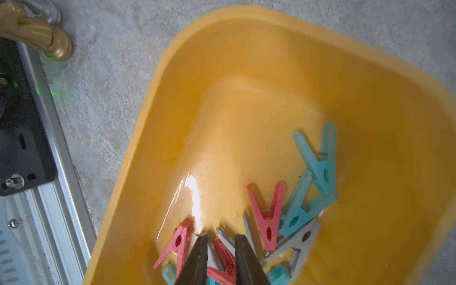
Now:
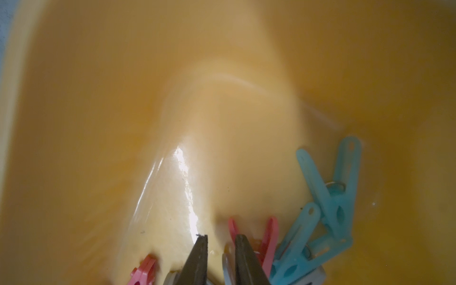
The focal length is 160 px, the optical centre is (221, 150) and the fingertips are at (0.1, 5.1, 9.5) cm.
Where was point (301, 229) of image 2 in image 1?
[299, 190]
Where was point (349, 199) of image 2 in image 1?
[331, 164]
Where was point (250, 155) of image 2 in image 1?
[260, 138]
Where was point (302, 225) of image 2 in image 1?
[300, 186]
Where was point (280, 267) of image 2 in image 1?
[286, 219]
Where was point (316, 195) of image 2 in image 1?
[308, 163]
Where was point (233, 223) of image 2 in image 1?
[250, 189]
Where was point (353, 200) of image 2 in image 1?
[335, 165]
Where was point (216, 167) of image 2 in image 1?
[236, 148]
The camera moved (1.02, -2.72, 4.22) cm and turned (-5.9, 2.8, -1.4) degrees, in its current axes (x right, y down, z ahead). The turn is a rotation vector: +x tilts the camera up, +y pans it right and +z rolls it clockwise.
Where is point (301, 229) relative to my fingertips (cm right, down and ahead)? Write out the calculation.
In image 1: (299, 190)
Lens distortion: small
With the camera's turn undone = (299, 190) rotated by (5.9, -2.8, 1.4) degrees = (287, 174)
Parallax in y = 174 − 229 = -55 px
Pixels from centre = 174 − 150 = 24 px
Depth = (focal length × move down − pixels from centre × move ahead) / parallax = (160 × (-2.72) − 24 × 4.22) / (-55) = (-435.2 − 101.28) / (-55) = -536.48 / (-55) = 9.8 cm
Right of the camera ≈ 4.9 cm
Down from the camera ≈ 4.5 cm
Offset = (right, down, depth) − fingertips = (4.9, 4.5, 9.8) − (0.1, 5.1, 9.5) = (4.8, -0.6, 0.3) cm
Is that point where the fingertips would close? maybe
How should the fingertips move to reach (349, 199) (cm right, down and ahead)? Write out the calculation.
In image 1: (331, 164)
Lens distortion: small
With the camera's turn undone = (331, 164) rotated by (5.9, -2.8, 1.4) degrees = (319, 150)
Parallax in y = 150 − 199 = -49 px
Pixels from centre = 150 − 150 = 0 px
Depth = (focal length × move down − pixels from centre × move ahead) / parallax = (160 × (-2.72) − 0 × 4.22) / (-49) = (-435.2 − 0) / (-49) = -435.2 / (-49) = 8.9 cm
Right of the camera ≈ 7.2 cm
Down from the camera ≈ 2.5 cm
Offset = (right, down, depth) − fingertips = (7.2, 2.5, 8.9) − (0.1, 5.1, 9.5) = (7.1, -2.6, -0.6) cm
Is that point where the fingertips would close? no
